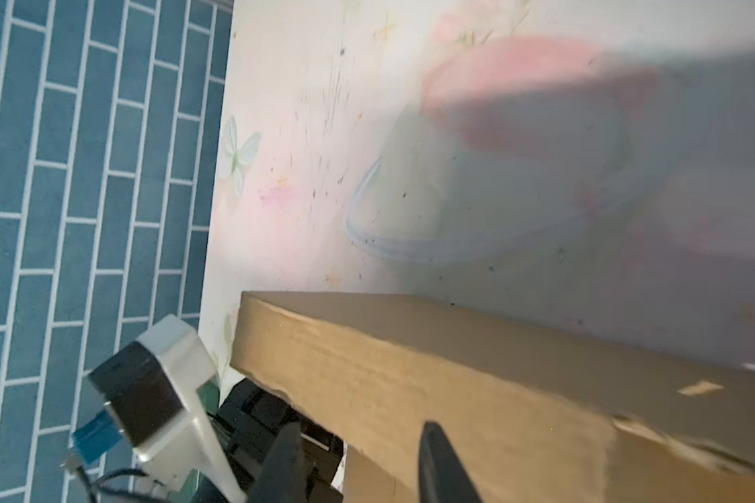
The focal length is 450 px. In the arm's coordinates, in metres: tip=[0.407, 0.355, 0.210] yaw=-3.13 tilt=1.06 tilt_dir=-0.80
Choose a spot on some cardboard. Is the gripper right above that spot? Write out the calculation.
Cardboard: at (605, 438)
Going straight down, the gripper lands at: (505, 405)
Gap right in the picture ≈ 0.027 m
Gap up in the picture ≈ -0.003 m
Picture right, in the arm's axes = (cos(yaw), sin(yaw)) = (cos(-3.13), sin(-3.13)) = (-1.000, -0.012)
Picture up, in the arm's axes = (-sin(yaw), cos(yaw)) = (0.012, -1.000)
Move = gap right * picture right + gap up * picture up = 0.027 * (-1.000, -0.012) + (-0.003) * (0.012, -1.000) = (-0.027, 0.003) m
Goal = tip + move = (0.407, 0.355) + (-0.027, 0.003) = (0.380, 0.358) m
Distance to move = sqrt((-0.027)^2 + 0.003^2) = 0.027 m
Lined up (within 0.02 m)? 0.027 >= 0.02, so no
